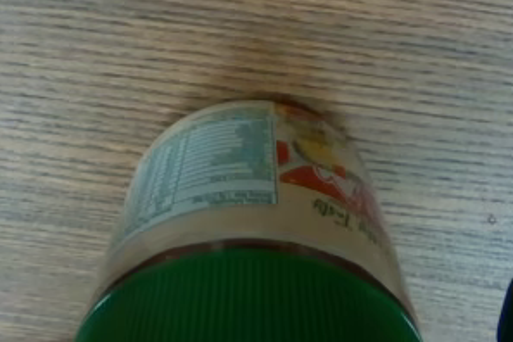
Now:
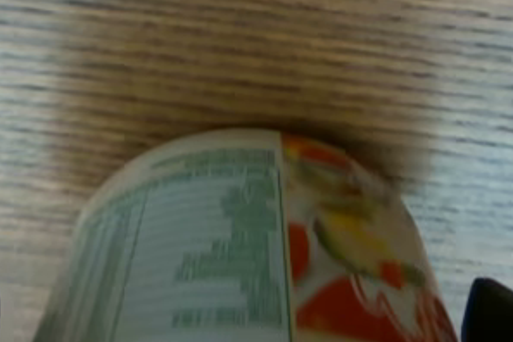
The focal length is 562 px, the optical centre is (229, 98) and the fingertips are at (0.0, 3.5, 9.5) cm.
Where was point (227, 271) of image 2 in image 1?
[239, 159]
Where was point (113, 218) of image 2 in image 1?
[167, 148]
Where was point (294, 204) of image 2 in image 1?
[280, 133]
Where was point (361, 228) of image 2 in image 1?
[323, 149]
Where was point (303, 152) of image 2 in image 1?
[288, 111]
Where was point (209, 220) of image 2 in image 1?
[229, 139]
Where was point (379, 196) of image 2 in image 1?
[338, 138]
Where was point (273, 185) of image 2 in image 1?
[268, 124]
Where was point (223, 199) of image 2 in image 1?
[237, 129]
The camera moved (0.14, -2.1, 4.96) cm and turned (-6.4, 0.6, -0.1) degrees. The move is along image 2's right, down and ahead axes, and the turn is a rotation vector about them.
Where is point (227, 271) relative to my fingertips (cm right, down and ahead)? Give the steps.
In image 1: (239, 159)
Lens distortion: small
Without the rotation = (239, 159) rotated by (6.4, -0.6, 0.1) degrees = (233, 96)
Shift in y = 96 - 271 = -175 px
Pixels from centre = 96 - 98 = -2 px
Depth = (focal length * move down - pixels from centre * move ahead) / shift = (562 * (-2.1) - (-2) * 4.96) / (-175) = (-1180.2 - (-9.92)) / (-175) = -1170.28 / (-175) = 6.7 cm
Right of the camera = (x - centre x) * depth / focal length = (227 - 229) * 6.7 / 562 = 0.0 cm
Down from the camera = (y - centre y) * depth / focal length = (271 - 98) * 6.7 / 562 = 2.1 cm
From the fingertips = (right, down, depth) - fingertips = (0.0, 2.1, 6.7) - (0.0, 3.5, 9.5) = (0.0, -1.4, -2.8) cm
Between the fingers? no
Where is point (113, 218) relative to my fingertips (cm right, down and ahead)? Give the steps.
In image 1: (167, 148)
Lens distortion: small
Without the rotation = (167, 148) rotated by (6.4, -0.6, 0.1) degrees = (161, 85)
Shift in y = 85 - 218 = -133 px
Pixels from centre = 85 - 98 = -13 px
Depth = (focal length * move down - pixels from centre * move ahead) / shift = (562 * (-2.1) - (-13) * 4.96) / (-133) = (-1180.2 - (-64.48)) / (-133) = -1115.72 / (-133) = 8.4 cm
Right of the camera = (x - centre x) * depth / focal length = (113 - 229) * 8.4 / 562 = -1.7 cm
Down from the camera = (y - centre y) * depth / focal length = (218 - 98) * 8.4 / 562 = 1.8 cm
From the fingertips = (right, down, depth) - fingertips = (-1.7, 1.8, 8.4) - (0.0, 3.5, 9.5) = (-1.7, -1.7, -1.1) cm
Between the fingers? no
